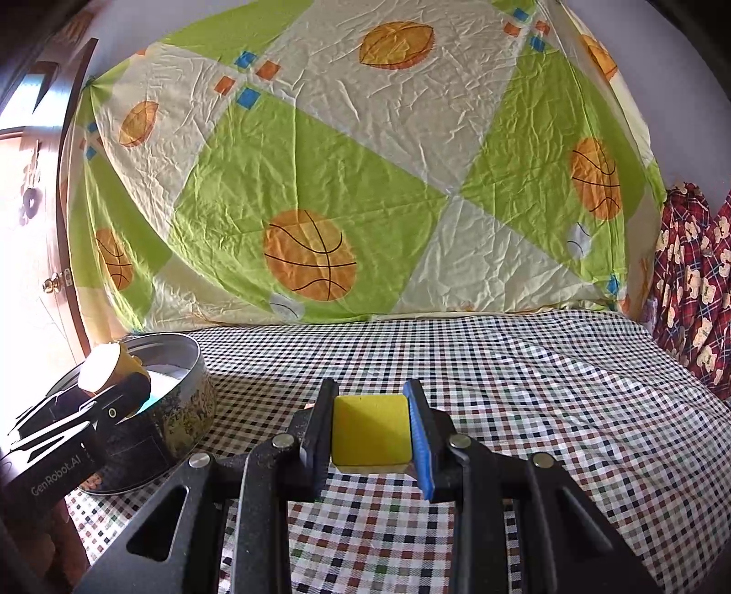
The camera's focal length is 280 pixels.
Estimate the real-world distance between the spot at pixel column 556, row 441 and the spot at pixel column 526, row 466. Answer in meters. A rough figure will do. Return JSON. -> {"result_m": 0.18}
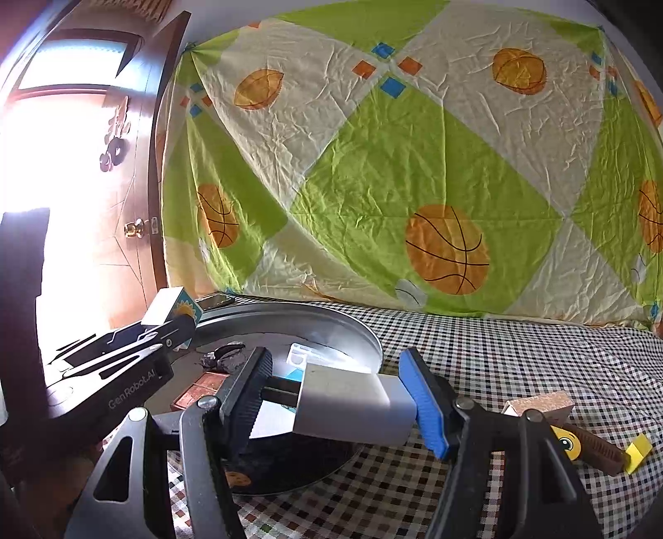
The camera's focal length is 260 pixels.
Estimate the real-world distance between the spot at pixel column 474, row 126 and the spot at pixel column 387, row 212. Answer in meters. A rough figure will do. Return JSON. -> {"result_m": 0.23}
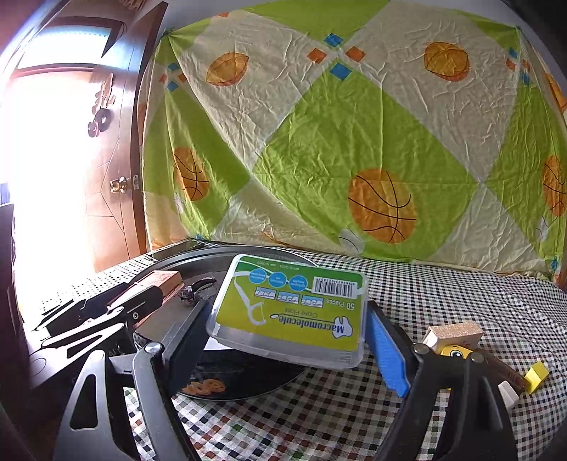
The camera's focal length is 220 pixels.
Estimate the real-world distance between the spot at pixel column 348, row 153 and the spot at pixel column 432, row 292. Answer in meters. A rough figure will do. Return JSON. -> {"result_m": 0.32}
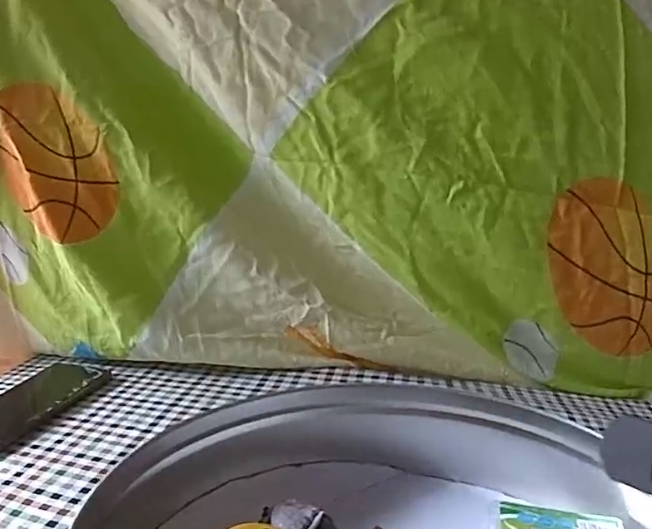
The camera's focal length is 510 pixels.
Estimate the real-world distance between the spot at pixel column 77, row 212 and the spot at pixel column 68, row 68. Answer in meters. A rough figure will do. Return JSON. -> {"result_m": 0.14}
